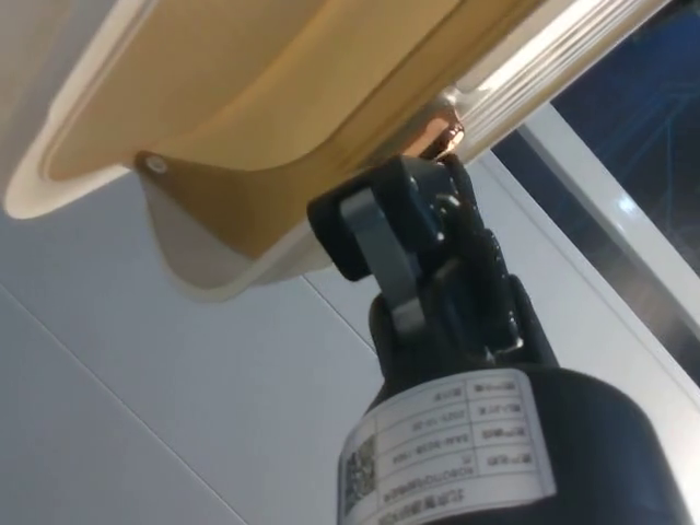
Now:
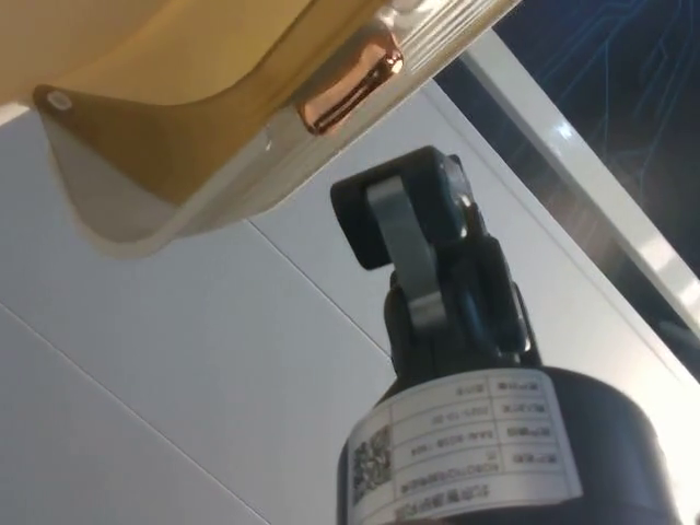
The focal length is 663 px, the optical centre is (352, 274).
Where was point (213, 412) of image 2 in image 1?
[265, 470]
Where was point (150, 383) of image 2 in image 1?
[206, 436]
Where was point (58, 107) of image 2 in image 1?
[155, 170]
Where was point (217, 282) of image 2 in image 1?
[275, 340]
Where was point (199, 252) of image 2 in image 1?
[260, 309]
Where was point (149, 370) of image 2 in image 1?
[206, 423]
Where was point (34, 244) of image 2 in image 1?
[108, 296]
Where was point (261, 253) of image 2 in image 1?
[320, 313]
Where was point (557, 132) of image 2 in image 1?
[617, 205]
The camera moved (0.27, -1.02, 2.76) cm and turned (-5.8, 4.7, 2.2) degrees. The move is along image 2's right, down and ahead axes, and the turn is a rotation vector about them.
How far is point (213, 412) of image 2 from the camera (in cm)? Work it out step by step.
Same point in image 1: (265, 470)
Lens distortion: small
Corrected for the turn = (265, 470) rotated by (5.8, -4.7, -2.2) degrees = (218, 405)
Parallax in y = 405 - 412 = -7 px, too small to triangulate
Estimated depth ≈ 134.2 cm
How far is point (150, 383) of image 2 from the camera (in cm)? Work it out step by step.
Same point in image 1: (206, 436)
Lens distortion: small
Corrected for the turn = (206, 436) rotated by (5.8, -4.7, -2.2) degrees = (156, 375)
Parallax in y = 375 - 383 = -8 px, too small to triangulate
Estimated depth ≈ 130.7 cm
